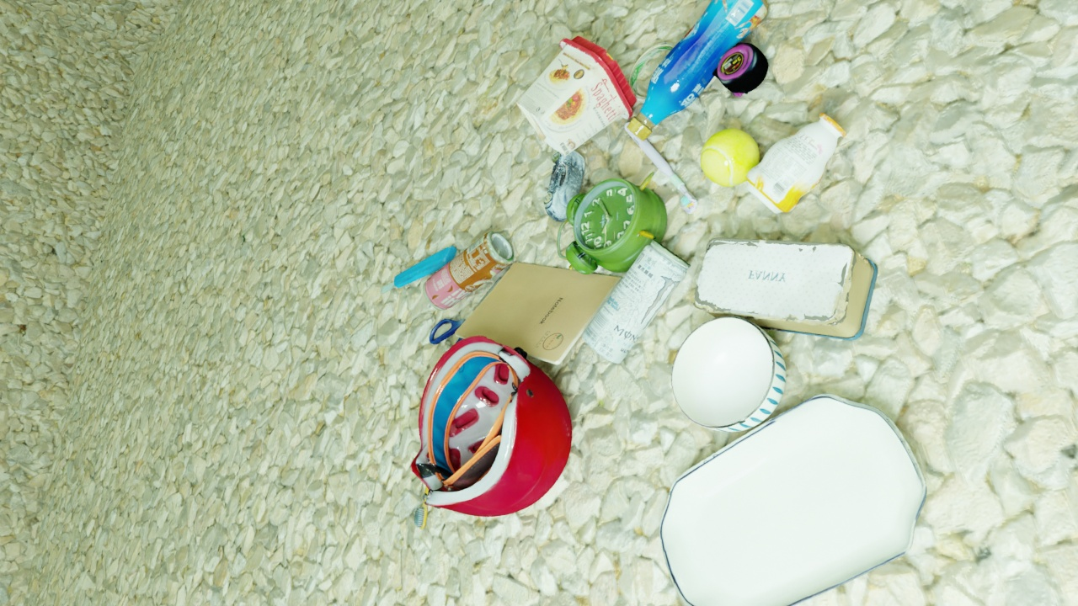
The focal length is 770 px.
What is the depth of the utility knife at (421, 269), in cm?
128.4
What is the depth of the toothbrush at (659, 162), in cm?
98.9
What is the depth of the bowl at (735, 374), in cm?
79.1
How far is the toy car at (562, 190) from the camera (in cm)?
107.1
